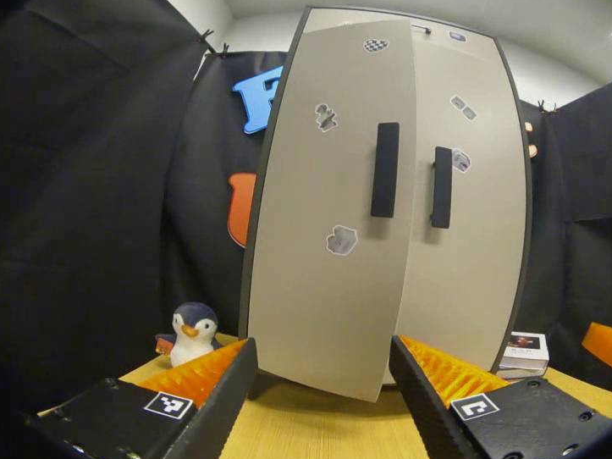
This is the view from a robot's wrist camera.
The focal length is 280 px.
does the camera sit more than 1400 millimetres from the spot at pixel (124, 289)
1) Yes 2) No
2)
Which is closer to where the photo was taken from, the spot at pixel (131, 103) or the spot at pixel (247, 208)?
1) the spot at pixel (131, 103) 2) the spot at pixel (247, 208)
1)
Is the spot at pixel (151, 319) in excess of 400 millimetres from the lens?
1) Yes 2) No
1)
